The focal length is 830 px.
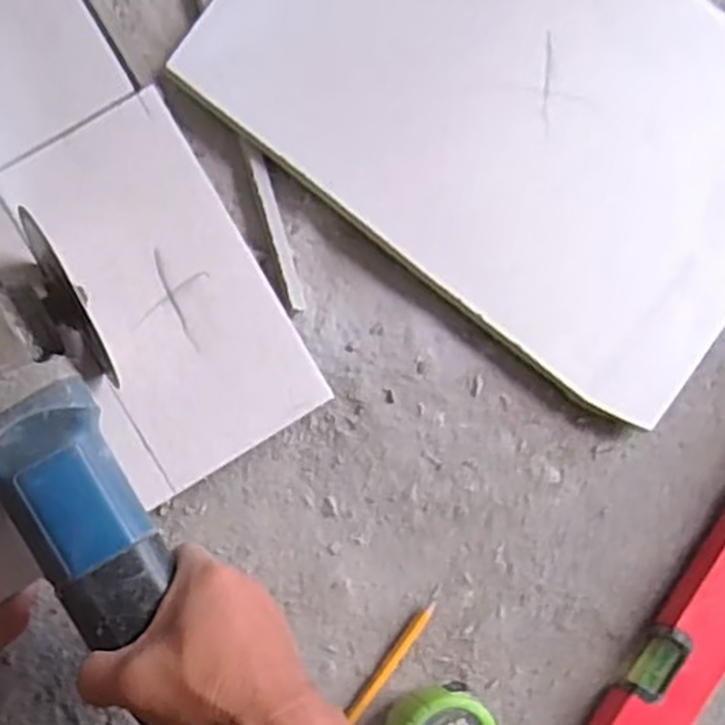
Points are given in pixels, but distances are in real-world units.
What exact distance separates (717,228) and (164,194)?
1.168 feet

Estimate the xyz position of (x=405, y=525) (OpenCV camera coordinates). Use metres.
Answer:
(0.026, 0.108, 0.538)

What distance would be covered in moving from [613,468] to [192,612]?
1.037 feet

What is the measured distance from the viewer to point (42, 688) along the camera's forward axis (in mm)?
455

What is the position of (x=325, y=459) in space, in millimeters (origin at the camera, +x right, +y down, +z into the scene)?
(-26, 65, 535)

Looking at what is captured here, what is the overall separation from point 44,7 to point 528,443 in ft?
1.260

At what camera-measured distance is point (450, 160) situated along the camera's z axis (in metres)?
0.576

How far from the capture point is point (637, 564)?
0.573 m

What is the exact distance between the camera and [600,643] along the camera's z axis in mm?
556

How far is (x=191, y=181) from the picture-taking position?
19.71 inches

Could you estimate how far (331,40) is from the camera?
56.6 centimetres

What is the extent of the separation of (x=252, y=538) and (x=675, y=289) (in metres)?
0.314

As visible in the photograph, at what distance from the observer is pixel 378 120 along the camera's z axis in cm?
56.8

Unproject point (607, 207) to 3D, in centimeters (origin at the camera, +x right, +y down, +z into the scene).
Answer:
(14.6, -8.6, 60.5)

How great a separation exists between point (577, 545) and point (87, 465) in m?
0.330

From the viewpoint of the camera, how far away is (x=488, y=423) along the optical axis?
56.5cm

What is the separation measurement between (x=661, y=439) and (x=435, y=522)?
160mm

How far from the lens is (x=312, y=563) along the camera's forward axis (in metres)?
0.517
